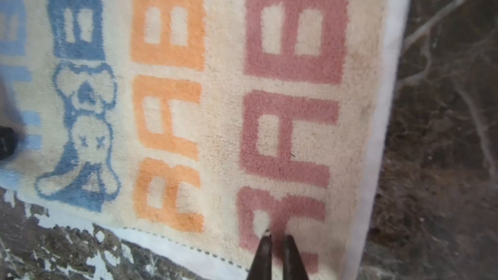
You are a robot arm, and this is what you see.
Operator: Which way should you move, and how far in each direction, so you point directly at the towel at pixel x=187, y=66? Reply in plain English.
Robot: Correction is 39 mm to the left and 66 mm up.
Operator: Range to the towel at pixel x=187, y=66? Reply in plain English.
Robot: Somewhere near 97 mm.
